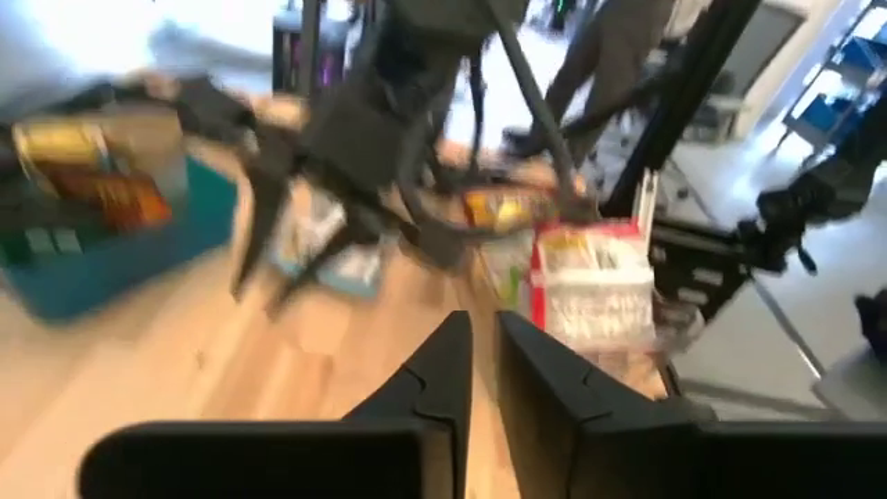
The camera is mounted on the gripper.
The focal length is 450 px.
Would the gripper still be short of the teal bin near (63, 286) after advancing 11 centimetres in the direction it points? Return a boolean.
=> true
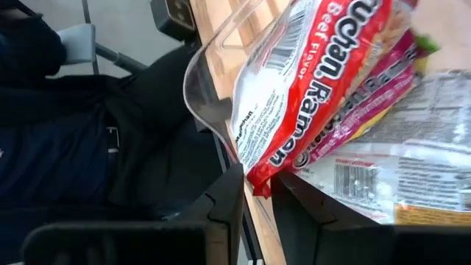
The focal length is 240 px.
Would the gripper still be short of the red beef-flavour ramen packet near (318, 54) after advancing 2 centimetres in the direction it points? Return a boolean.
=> false
